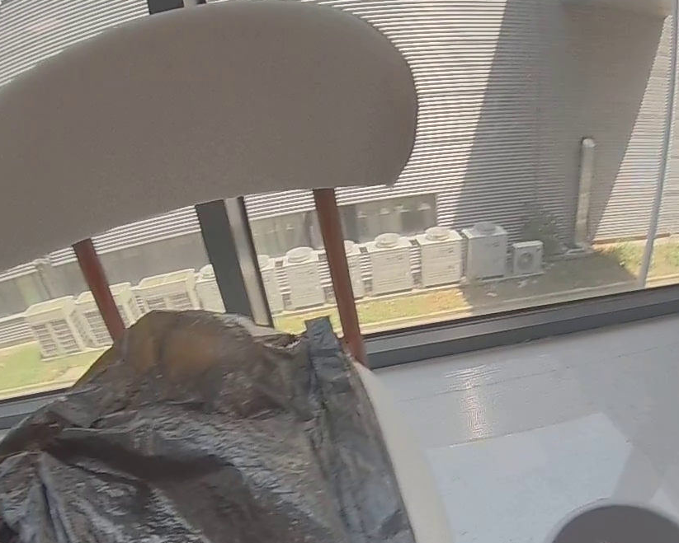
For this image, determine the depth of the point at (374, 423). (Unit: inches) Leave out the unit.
14.1
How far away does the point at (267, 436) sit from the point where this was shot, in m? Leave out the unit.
0.295
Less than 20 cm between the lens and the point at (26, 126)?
no
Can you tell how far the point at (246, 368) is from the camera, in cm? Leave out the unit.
36.1
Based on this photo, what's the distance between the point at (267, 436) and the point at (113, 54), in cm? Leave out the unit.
34.3
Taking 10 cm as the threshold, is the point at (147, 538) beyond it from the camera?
yes
